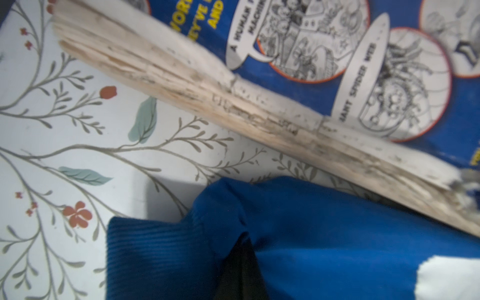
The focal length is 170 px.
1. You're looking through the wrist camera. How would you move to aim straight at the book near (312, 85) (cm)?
right by 2.7 cm; up by 8.0 cm
